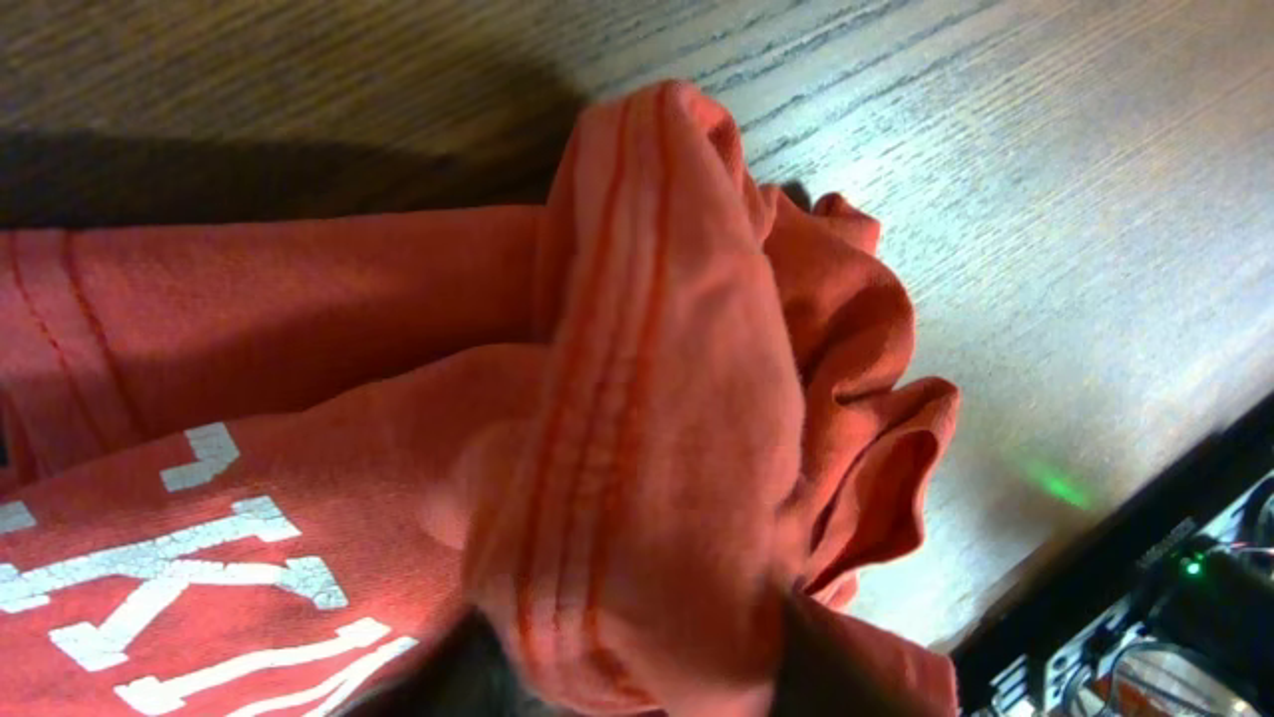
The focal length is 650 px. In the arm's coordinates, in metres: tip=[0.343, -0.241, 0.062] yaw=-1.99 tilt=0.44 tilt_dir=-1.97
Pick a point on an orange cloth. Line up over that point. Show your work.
Orange cloth: pixel (608, 359)
Spot straight below the gripper: (633, 588)
Gap right in the image ~ -0.001 m
Gap up in the image ~ 0.035 m
Image right, in the arm's axes = (cos(yaw), sin(yaw)) = (cos(-1.99), sin(-1.99)) = (-0.407, -0.913)
Image up, in the arm's axes = (-sin(yaw), cos(yaw)) = (0.913, -0.407)
Move = gap right * image right + gap up * image up = -0.001 * (-0.407, -0.913) + 0.035 * (0.913, -0.407) = (0.032, -0.013) m
Target = tip + move = (0.343, -0.241) + (0.032, -0.013) = (0.375, -0.254) m
Length of the move = sqrt(0.032**2 + (-0.013)**2) = 0.035 m
Lined up before moving (within 0.02 m)? 0.035 >= 0.02, so no
